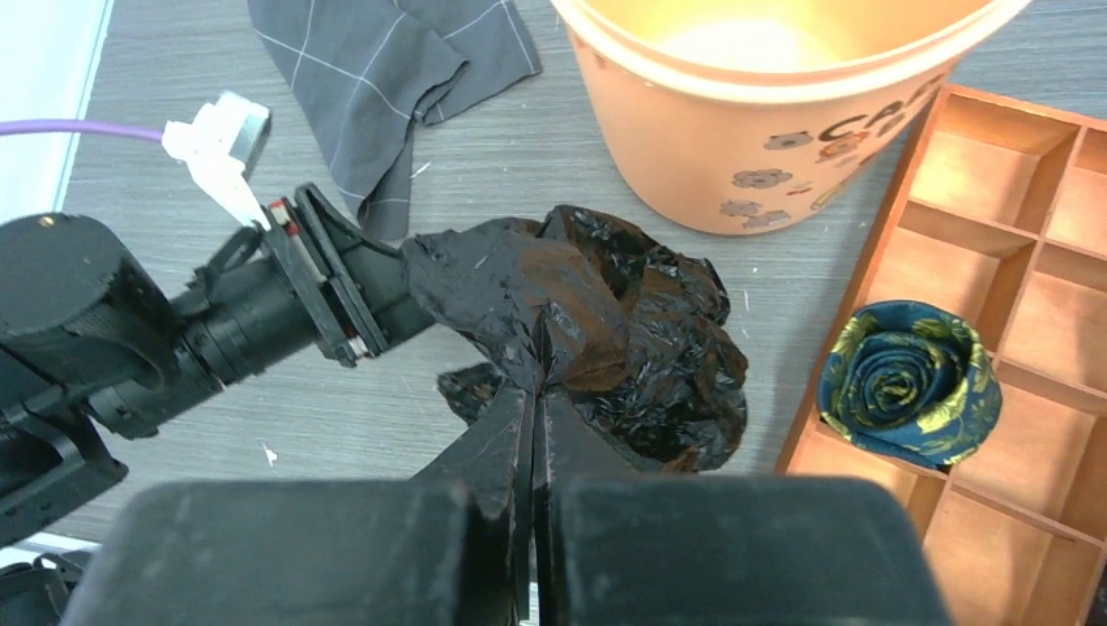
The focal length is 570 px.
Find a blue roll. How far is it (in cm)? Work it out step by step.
Location: (910, 378)
Opposite edges: (890, 455), (939, 308)
Size in pixels = √((939 - 890)² + (455 - 308)²) = 155 px
True size ≈ 9.4 cm
Depth = focal length × true size / size in pixels = 570 × 9.4 / 155 = 34.6 cm
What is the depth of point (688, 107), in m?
0.25
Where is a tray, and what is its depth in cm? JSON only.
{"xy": [1031, 170], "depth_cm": 41.0}
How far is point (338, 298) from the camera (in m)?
0.30
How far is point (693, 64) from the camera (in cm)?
22.6
